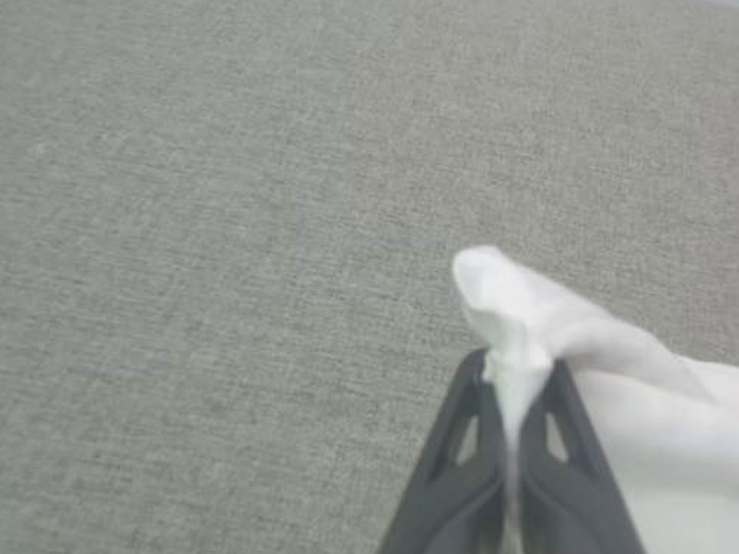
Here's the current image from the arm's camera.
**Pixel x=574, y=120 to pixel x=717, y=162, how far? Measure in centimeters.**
Around 5.4 centimeters.

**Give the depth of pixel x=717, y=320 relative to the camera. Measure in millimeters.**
Maybe 186 millimeters.

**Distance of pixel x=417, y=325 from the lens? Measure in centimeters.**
18.7 centimeters, roughly.

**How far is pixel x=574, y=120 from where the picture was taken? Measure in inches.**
10.0 inches.

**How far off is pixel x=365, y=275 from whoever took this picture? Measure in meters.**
Close to 0.198 meters.

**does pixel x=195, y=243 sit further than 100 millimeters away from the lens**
yep

